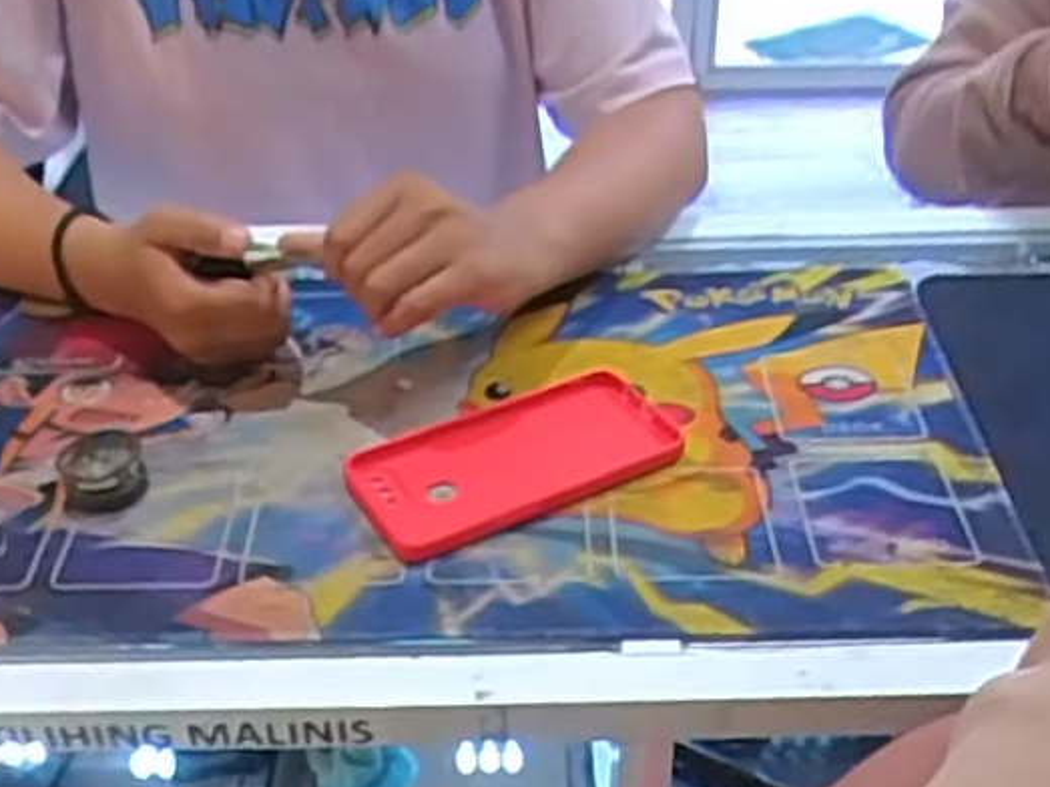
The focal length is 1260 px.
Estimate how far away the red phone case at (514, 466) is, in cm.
62.4
